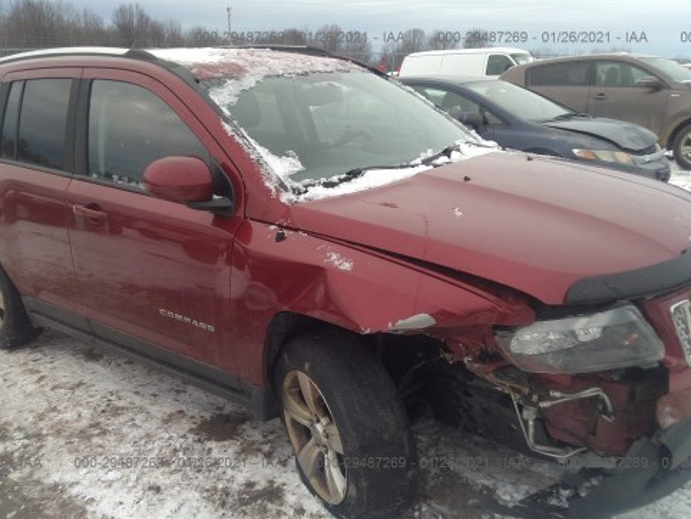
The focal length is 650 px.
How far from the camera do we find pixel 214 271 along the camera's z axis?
8.81ft

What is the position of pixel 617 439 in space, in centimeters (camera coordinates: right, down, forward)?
(89, 59, 216)

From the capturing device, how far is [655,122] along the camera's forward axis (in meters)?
10.2

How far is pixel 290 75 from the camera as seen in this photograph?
3.33m

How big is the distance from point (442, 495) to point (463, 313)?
1051 millimetres

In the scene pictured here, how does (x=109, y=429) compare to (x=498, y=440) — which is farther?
(x=109, y=429)

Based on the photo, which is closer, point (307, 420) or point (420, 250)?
point (420, 250)

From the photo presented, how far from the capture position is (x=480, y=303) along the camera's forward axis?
6.84ft

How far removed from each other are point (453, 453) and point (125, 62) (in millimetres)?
2466

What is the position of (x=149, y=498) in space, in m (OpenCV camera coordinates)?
(-0.86, 1.05, 2.75)

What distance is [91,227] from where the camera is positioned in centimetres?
315

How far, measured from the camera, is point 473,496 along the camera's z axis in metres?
2.73

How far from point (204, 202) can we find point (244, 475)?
126 cm

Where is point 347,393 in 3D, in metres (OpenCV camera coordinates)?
(0.01, 0.50, 2.37)

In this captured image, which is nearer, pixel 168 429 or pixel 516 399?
pixel 516 399

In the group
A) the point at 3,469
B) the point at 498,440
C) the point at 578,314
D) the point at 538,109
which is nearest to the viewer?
the point at 578,314

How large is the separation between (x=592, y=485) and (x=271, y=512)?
1.27 m

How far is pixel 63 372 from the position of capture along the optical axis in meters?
3.94

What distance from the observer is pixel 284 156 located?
9.14 ft

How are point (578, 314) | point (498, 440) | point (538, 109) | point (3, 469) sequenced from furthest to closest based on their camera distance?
point (538, 109), point (3, 469), point (498, 440), point (578, 314)

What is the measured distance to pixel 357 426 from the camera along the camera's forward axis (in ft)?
7.67

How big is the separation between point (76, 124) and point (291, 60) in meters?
1.19

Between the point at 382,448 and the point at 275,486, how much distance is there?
71 centimetres
